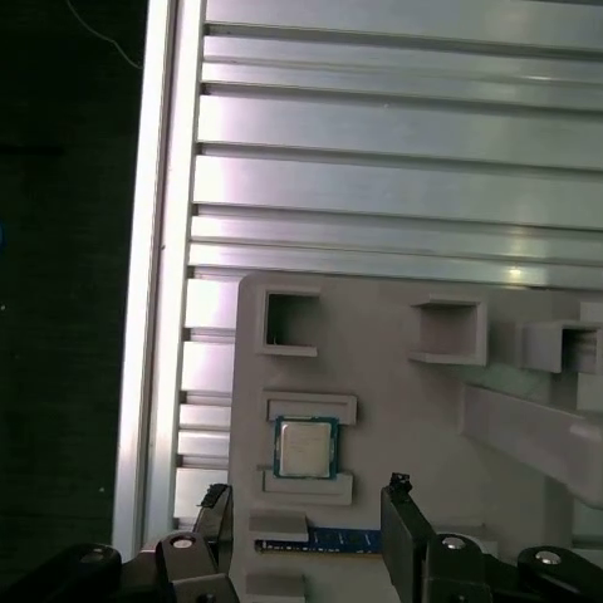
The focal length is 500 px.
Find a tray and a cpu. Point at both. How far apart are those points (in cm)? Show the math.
Tray: pixel (403, 416), depth ≈ 31.1 cm
Cpu: pixel (304, 449), depth ≈ 29.6 cm
Difference across the image ≈ 6.5 cm
Depth difference = 31.1 - 29.6 = 1.5 cm
Distance = sqrt(difference across the image^2 + depth difference^2) = sqrt(6.5^2 + 1.5^2) = 6.7 cm
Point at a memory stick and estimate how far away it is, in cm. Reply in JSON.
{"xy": [318, 543], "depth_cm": 29.0}
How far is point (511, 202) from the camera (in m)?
0.32
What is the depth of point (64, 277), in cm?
117.0
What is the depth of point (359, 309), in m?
0.31
